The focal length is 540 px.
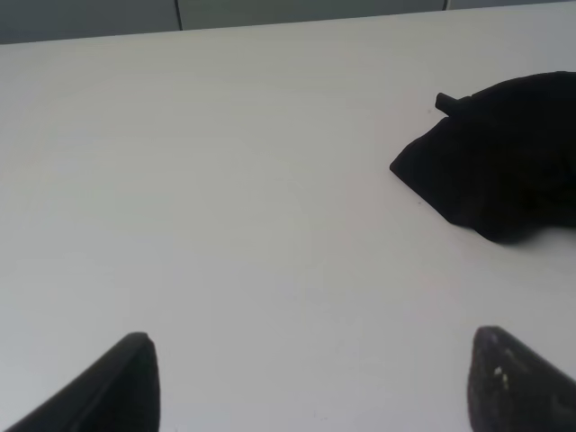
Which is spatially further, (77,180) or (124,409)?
(77,180)

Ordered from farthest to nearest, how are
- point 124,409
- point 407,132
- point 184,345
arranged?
point 407,132, point 184,345, point 124,409

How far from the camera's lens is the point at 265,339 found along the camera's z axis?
1.187 ft

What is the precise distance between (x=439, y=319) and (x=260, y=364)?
125 millimetres

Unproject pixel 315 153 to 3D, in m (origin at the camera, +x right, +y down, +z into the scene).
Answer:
(0.020, -0.058, 0.482)

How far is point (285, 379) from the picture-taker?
1.135 feet

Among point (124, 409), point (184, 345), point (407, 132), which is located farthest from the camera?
point (407, 132)

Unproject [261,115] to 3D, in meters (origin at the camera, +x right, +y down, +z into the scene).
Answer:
(-0.030, -0.097, 0.512)

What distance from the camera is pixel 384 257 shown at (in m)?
0.405

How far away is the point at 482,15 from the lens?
648mm

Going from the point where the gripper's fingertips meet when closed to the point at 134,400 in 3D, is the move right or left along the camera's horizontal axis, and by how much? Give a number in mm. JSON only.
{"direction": "left", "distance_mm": 34}

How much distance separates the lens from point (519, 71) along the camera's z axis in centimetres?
57.9

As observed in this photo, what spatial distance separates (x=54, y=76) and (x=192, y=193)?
20.8cm

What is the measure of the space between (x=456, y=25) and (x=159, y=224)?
1.382 ft

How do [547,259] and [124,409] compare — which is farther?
[547,259]

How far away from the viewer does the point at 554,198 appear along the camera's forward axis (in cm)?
38.4

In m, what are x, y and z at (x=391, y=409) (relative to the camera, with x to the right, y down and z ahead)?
(0.059, 0.115, 0.334)

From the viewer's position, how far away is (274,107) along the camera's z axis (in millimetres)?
521

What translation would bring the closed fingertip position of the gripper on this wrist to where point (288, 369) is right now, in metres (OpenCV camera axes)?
(-0.006, 0.066, 0.226)

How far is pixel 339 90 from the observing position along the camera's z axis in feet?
1.779

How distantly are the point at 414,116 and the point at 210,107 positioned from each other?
19.4 centimetres

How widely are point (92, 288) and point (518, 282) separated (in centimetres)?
30.3

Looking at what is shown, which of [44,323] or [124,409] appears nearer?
[124,409]

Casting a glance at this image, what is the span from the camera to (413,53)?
59.1 centimetres

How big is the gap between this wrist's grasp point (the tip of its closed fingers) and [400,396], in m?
0.239

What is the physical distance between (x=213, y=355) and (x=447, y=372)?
0.492 feet

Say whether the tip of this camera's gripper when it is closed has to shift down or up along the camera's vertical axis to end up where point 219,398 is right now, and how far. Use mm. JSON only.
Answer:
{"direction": "down", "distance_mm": 80}
